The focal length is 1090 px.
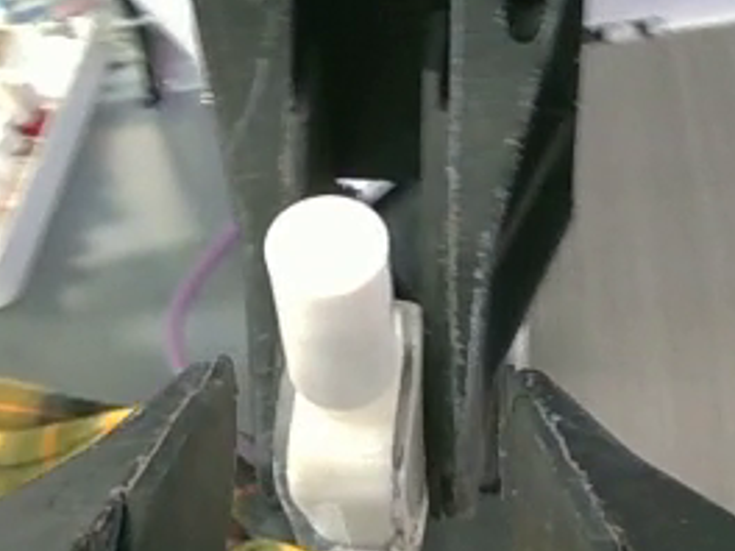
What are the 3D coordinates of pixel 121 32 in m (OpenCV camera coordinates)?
(-0.192, -0.190, 0.848)

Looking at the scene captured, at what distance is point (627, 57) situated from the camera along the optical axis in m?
0.728

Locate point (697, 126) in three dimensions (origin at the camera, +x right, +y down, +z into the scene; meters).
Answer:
(0.205, -0.093, 0.672)

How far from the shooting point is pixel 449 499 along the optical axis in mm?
176

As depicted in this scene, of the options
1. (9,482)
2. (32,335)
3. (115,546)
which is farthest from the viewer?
(32,335)

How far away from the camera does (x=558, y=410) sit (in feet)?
0.385

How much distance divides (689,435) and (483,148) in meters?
0.420

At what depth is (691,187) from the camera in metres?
0.646

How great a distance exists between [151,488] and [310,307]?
44 mm

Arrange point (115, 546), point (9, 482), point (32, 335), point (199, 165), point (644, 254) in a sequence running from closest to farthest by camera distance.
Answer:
1. point (115, 546)
2. point (9, 482)
3. point (644, 254)
4. point (32, 335)
5. point (199, 165)

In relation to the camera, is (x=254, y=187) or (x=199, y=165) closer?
(x=254, y=187)

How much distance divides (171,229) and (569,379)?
30.7 cm

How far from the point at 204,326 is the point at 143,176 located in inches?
6.31

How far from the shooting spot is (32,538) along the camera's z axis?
0.276ft

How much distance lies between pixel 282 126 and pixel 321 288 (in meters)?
0.049

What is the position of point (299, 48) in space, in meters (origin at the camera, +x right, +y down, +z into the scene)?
(-0.011, -0.038, 0.181)

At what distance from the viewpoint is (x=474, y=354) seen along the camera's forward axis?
0.173 meters

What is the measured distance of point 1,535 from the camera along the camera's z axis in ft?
0.278

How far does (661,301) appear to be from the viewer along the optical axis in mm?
605

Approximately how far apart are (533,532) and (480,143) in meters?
0.081

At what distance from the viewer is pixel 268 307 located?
0.175 m

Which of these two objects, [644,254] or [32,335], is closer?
[644,254]

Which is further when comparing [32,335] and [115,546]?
[32,335]
